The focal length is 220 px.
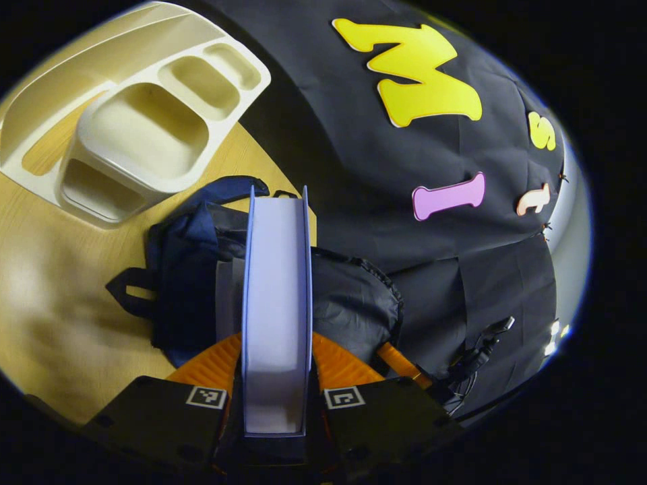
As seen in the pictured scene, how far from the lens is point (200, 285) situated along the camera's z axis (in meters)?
0.220

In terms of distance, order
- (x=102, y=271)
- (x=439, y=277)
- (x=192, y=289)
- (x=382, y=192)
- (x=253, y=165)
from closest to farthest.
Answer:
(x=102, y=271) → (x=192, y=289) → (x=253, y=165) → (x=382, y=192) → (x=439, y=277)

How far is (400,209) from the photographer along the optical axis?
67.4 cm

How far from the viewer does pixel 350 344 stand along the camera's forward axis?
21.5 centimetres

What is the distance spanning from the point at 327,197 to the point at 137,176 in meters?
0.600

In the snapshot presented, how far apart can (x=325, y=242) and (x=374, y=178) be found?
390mm

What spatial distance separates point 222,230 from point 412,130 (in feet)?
1.624

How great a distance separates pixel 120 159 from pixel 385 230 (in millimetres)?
791

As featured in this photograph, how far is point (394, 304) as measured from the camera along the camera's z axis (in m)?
0.256

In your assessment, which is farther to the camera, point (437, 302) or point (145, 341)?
point (437, 302)

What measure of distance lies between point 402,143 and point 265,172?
1.163ft

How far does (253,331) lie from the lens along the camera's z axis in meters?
0.100

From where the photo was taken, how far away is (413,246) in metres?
0.834

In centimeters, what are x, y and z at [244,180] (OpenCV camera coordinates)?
(-14.1, -13.2, 35.8)

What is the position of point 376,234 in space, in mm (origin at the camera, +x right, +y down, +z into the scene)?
(207, -37, 812)

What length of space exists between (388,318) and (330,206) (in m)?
0.524

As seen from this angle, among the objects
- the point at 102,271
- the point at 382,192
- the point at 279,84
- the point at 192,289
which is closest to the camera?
the point at 102,271

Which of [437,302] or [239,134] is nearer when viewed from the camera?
[239,134]

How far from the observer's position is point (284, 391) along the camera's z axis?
0.088 meters

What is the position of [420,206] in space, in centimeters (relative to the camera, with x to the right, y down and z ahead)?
(32.5, -13.1, 64.3)

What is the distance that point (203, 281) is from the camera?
0.223m

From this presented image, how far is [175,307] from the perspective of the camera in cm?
18.9

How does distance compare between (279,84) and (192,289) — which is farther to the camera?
(279,84)
